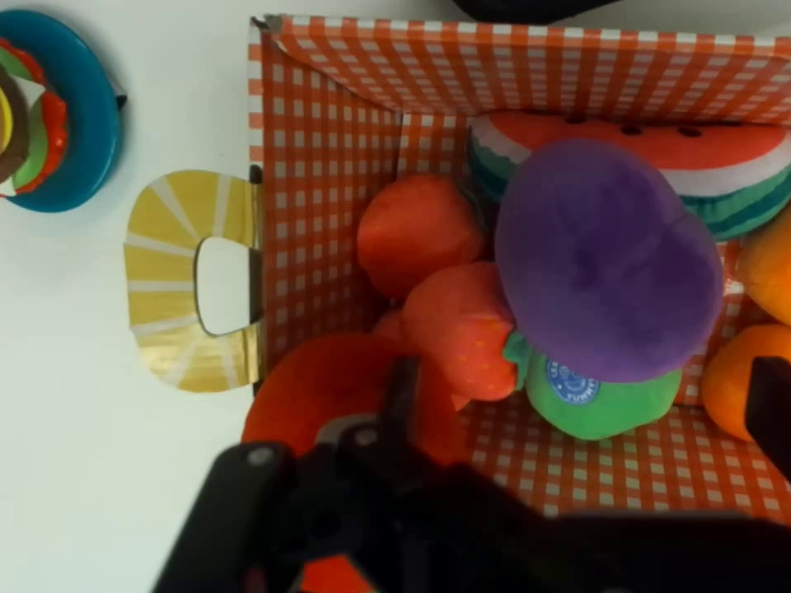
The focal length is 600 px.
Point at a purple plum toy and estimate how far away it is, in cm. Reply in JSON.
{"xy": [606, 254], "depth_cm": 16.9}
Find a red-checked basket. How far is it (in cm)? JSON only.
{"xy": [372, 89], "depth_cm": 23.1}
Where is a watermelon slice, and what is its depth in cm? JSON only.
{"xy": [731, 167], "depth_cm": 21.9}
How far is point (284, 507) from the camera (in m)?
0.10
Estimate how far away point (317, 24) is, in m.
0.18
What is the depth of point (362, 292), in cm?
26.6
